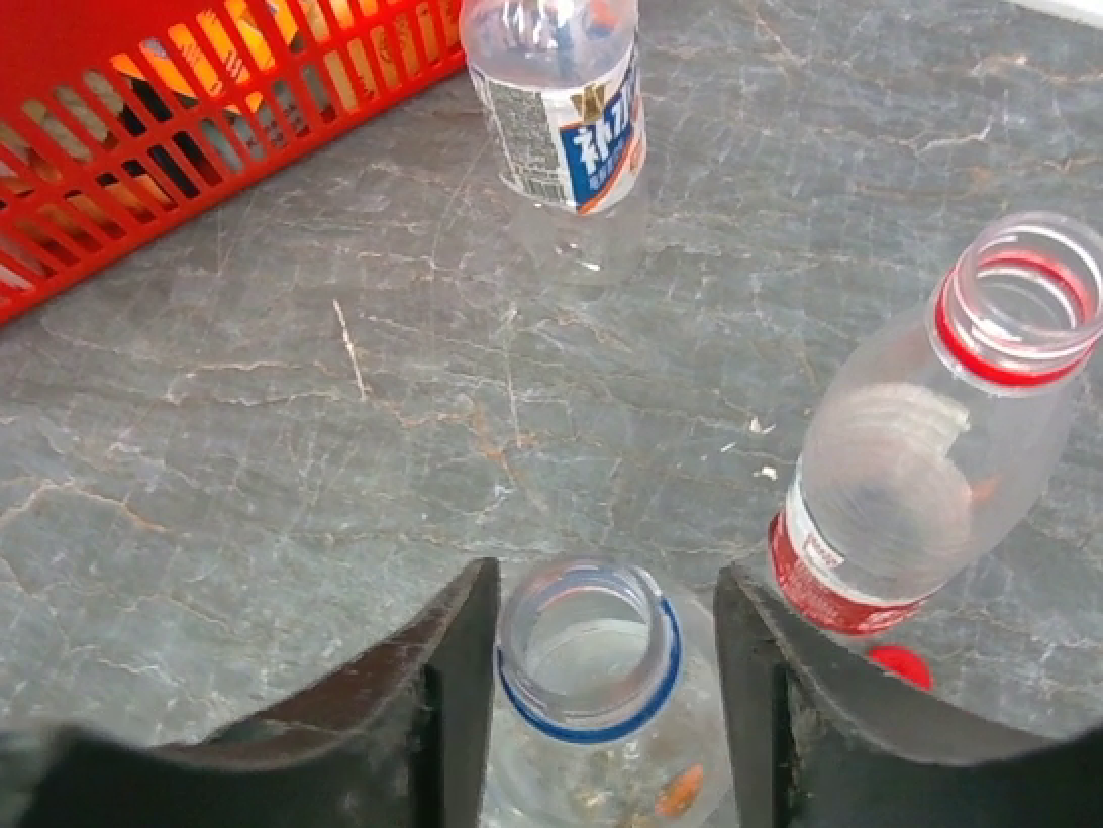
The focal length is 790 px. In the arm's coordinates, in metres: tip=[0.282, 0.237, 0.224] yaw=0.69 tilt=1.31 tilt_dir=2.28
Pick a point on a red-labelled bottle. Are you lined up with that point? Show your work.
Red-labelled bottle: pixel (938, 429)
Going straight down, the gripper lands at: (660, 725)
Offset right in the picture ≈ 0.074 m
Offset up in the picture ≈ 0.040 m
Picture right, in the arm's axes = (cos(yaw), sin(yaw)) = (cos(0.69), sin(0.69)) = (0.771, 0.637)
Picture up, in the arm's axes = (-sin(yaw), cos(yaw)) = (-0.637, 0.771)
Move = offset right × picture right + offset up × picture up = 0.074 × (0.771, 0.637) + 0.040 × (-0.637, 0.771) = (0.032, 0.078) m
New position = tip + move = (0.282, 0.237) + (0.032, 0.078) = (0.314, 0.315) m
Distance to move = √(0.032² + 0.078²) = 0.084 m
Lined up (within 0.02 m)? 0.084 ≥ 0.02, so no
